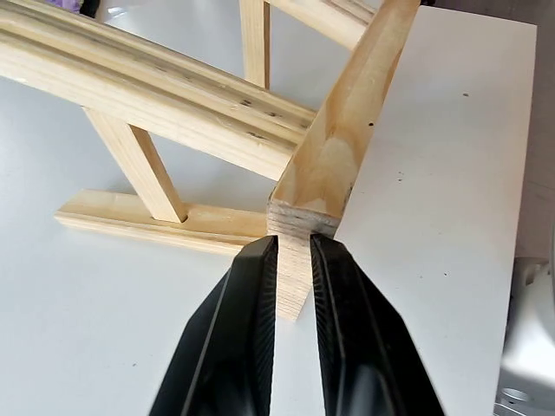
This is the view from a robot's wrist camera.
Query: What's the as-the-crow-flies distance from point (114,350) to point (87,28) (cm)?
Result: 18.6 cm
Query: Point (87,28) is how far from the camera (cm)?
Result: 11.7 cm
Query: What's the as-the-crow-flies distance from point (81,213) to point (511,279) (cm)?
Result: 36.6 cm
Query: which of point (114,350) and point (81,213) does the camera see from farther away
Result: Point (81,213)
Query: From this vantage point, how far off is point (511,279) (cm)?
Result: 21.5 cm
